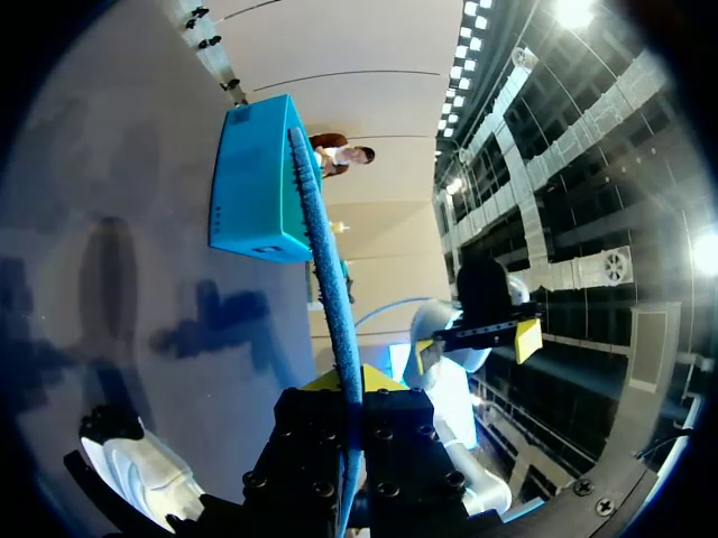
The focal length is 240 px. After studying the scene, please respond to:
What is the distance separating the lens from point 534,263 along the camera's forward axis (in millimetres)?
3723

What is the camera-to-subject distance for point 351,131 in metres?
2.044

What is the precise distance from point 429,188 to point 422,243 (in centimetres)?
69.8

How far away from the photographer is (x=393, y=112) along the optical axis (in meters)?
1.800

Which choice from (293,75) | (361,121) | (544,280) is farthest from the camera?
(544,280)

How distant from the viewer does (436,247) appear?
2.519 meters

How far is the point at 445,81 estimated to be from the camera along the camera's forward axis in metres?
1.396

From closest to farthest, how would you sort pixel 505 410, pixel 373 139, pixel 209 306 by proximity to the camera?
pixel 209 306 → pixel 373 139 → pixel 505 410

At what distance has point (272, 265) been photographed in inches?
25.03

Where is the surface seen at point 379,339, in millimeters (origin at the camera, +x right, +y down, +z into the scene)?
(223, 635, 2279)

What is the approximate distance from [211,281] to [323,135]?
2025 millimetres

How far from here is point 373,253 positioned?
8.346ft

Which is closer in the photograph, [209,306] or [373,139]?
[209,306]

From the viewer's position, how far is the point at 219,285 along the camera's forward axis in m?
0.376

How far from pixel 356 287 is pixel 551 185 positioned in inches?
156.82

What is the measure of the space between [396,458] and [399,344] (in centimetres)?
213.4

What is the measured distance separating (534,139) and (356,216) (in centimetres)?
376.0

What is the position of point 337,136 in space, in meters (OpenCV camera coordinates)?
(-0.186, -1.289, 1.934)

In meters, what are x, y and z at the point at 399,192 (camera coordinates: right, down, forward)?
(0.506, -0.976, 2.659)

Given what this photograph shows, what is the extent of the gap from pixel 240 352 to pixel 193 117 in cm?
45.3

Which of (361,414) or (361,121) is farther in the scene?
(361,121)

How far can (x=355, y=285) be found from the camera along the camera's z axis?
245.2 centimetres

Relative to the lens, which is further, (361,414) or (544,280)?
(544,280)
